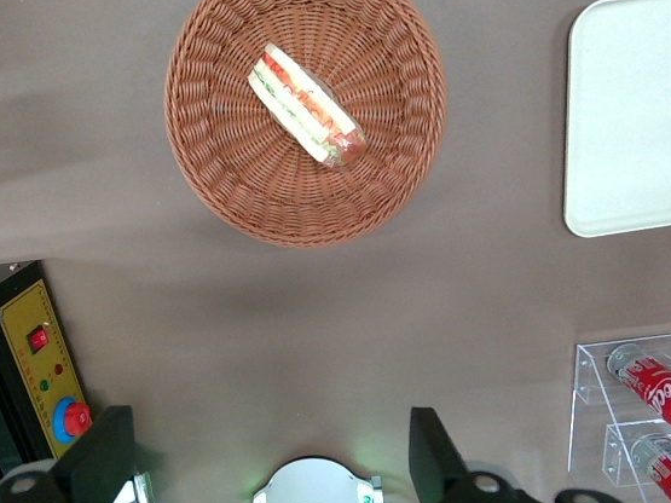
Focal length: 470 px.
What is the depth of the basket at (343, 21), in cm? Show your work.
True size ≈ 28.9 cm
Edges: (166, 107), (444, 107)
Size in pixels = 444 - 166 = 278 px
Depth = focal length * true size / size in pixels = 470 * 28.9 / 278 = 48.9 cm
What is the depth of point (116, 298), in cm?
62.4
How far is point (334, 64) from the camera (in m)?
0.503
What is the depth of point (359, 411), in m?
0.686
